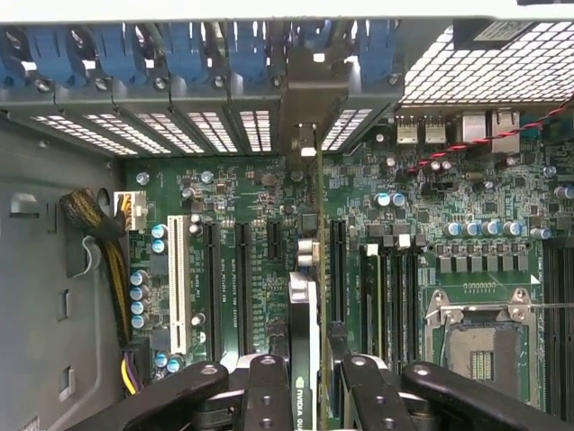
- the gpu near (305, 361) further than 23 centimetres from cam
= no
- Please tell me the depth of the spot at pixel (455, 132) as seen from the camera. In cm, please. Roughly is fine. Number only.
= 22
- How far away from the viewer does the spot at pixel (262, 333) sit, in cm? Roughly is fine. Number only.
= 23
- What distance is the green motherboard near (449, 206) from the camera at, in cm? Roughly is fine. Number only.
= 23
